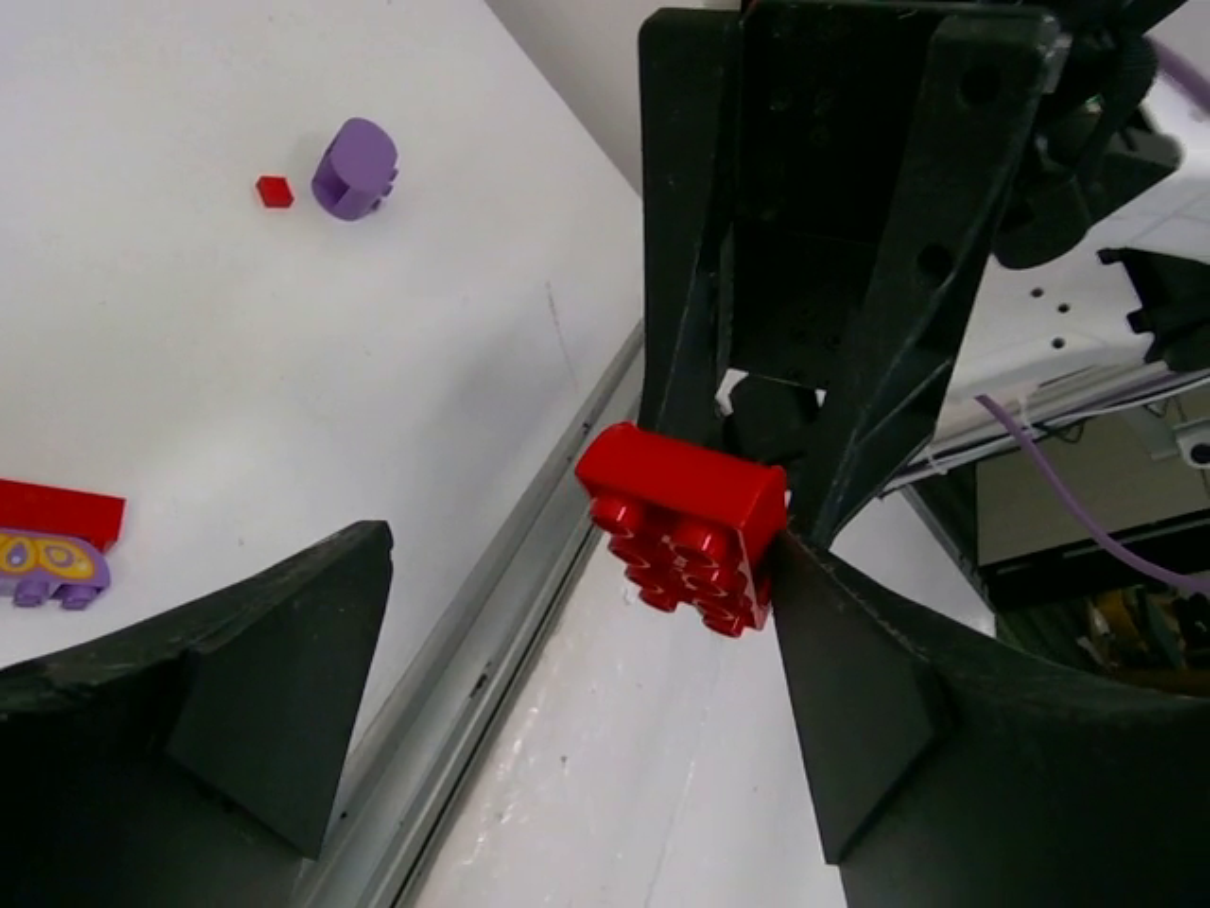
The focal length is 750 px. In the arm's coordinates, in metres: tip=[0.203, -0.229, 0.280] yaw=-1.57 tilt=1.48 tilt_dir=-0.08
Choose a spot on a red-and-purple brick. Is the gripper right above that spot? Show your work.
Red-and-purple brick: pixel (46, 543)
Going straight down, the gripper lands at: (574, 543)
Gap right in the picture ≈ -0.075 m
Gap up in the picture ≈ 0.057 m
Picture right, in the arm's axes = (cos(yaw), sin(yaw)) = (cos(-1.57), sin(-1.57)) = (0.001, -1.000)
Picture up, in the arm's axes = (-sin(yaw), cos(yaw)) = (1.000, 0.001)
Move = gap right × picture right + gap up × picture up = -0.075 × (0.001, -1.000) + 0.057 × (1.000, 0.001) = (0.057, 0.075) m
Goal = tip + move = (0.203, -0.229) + (0.057, 0.075) = (0.260, -0.154) m
Length of the move = √(0.057² + 0.075²) = 0.094 m
Lined up (within 0.02 m)? 0.094 ≥ 0.02, so no
